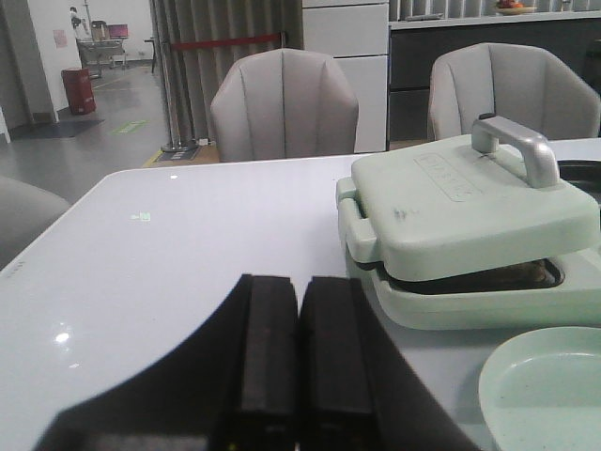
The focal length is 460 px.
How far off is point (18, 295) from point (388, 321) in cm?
40.3

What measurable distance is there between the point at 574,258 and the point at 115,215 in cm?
61.5

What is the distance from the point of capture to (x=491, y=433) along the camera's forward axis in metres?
0.291

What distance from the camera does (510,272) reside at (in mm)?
370

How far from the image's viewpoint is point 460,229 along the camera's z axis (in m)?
0.357

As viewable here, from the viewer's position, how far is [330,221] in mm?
647

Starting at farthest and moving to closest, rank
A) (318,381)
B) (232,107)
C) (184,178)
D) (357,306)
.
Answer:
(232,107) → (184,178) → (357,306) → (318,381)

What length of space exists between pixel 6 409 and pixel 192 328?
0.156 metres

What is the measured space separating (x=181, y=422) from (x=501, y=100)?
1.479 meters

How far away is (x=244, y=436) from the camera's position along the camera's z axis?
2.84 inches

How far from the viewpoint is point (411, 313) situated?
36.6 centimetres

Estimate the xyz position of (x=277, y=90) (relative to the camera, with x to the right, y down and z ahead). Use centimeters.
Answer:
(-8.3, -39.5, 159.7)

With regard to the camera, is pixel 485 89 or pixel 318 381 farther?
pixel 485 89

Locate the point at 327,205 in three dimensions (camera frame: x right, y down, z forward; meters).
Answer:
(0.039, 0.001, 0.700)

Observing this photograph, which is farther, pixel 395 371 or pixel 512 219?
pixel 512 219

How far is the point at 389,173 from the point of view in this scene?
49.4 cm

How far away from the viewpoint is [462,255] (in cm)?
35.1

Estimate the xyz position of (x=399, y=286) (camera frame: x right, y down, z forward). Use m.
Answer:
(0.080, 0.067, 0.376)

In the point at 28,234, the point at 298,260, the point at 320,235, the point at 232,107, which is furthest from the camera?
the point at 232,107

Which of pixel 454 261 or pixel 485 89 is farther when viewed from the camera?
pixel 485 89

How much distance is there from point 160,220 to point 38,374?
1.053 ft

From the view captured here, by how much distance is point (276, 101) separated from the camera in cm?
160.0

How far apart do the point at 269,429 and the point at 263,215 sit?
61.1cm
